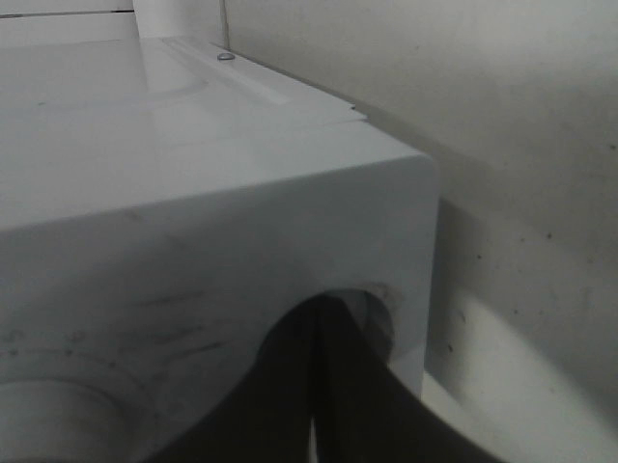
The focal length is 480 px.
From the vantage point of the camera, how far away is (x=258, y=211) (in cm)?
9.0

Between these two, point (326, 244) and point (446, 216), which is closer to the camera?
point (326, 244)

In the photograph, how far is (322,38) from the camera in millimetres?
187

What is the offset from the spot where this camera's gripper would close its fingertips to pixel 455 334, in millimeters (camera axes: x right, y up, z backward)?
(43, -4, -23)

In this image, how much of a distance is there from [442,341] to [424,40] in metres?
0.09

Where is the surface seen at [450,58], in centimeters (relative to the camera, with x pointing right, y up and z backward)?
(3.6, 3.9, -12.2)

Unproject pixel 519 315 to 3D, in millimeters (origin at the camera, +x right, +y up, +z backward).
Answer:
(51, -25, -117)

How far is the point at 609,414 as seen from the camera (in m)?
0.10

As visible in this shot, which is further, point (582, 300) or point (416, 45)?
point (416, 45)

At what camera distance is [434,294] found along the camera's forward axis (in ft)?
0.49

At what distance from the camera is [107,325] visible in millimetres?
86

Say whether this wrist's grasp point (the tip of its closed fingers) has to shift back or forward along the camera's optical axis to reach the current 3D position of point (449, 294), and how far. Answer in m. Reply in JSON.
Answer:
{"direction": "forward", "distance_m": 0.021}

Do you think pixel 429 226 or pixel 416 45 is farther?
pixel 416 45

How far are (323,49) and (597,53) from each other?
0.12 m

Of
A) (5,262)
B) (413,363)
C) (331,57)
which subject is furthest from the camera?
(331,57)

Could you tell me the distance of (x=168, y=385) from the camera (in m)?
0.10

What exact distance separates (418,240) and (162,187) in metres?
0.06

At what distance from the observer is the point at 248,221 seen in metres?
0.09

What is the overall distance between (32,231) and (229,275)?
0.03 metres

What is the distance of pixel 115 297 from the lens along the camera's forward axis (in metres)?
0.09

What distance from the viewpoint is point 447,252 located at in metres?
0.14

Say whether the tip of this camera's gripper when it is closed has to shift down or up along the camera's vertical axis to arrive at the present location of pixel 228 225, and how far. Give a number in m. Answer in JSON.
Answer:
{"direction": "up", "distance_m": 0.029}

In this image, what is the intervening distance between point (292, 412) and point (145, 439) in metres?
0.04

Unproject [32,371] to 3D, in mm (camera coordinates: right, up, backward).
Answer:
(-47, -27, -84)

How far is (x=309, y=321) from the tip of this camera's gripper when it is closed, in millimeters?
18

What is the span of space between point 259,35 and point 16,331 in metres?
0.21

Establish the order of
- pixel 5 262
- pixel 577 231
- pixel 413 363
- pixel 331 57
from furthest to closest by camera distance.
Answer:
pixel 331 57, pixel 413 363, pixel 577 231, pixel 5 262
